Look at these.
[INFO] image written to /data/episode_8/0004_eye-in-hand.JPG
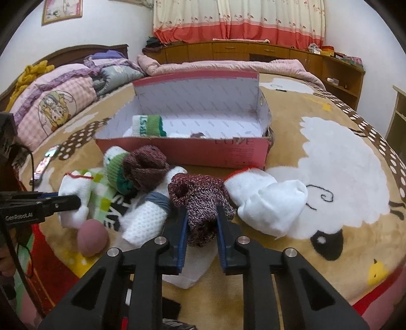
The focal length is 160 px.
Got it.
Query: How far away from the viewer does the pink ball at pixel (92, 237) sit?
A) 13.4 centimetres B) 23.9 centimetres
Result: A
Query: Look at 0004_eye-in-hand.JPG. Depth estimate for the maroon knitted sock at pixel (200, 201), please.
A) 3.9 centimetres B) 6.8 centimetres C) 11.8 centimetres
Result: C
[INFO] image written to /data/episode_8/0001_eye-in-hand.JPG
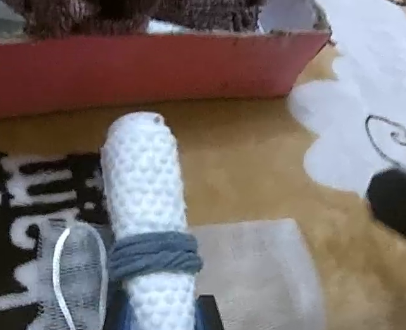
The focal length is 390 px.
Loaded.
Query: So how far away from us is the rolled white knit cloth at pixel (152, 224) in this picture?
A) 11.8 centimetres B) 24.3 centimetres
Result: A
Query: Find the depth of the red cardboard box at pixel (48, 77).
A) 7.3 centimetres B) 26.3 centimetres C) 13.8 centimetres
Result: C
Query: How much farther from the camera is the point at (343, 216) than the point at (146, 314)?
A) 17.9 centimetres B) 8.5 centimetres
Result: B
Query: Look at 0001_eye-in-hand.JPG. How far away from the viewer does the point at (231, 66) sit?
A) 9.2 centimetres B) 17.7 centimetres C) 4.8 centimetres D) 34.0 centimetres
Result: B
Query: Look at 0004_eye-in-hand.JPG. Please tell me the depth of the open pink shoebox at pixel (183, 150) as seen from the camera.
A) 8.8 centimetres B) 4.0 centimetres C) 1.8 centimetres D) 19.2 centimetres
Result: D
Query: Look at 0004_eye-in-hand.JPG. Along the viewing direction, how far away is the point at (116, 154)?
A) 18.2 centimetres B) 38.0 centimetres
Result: A
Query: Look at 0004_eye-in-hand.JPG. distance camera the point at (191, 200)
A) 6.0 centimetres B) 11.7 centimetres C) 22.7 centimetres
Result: B
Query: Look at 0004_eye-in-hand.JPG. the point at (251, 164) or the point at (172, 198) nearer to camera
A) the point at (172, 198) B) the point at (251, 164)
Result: A
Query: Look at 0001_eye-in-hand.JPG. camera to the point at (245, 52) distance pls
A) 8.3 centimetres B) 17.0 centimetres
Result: B
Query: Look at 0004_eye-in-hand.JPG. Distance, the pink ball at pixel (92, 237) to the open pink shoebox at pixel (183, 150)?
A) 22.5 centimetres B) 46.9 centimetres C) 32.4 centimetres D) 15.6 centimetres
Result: D
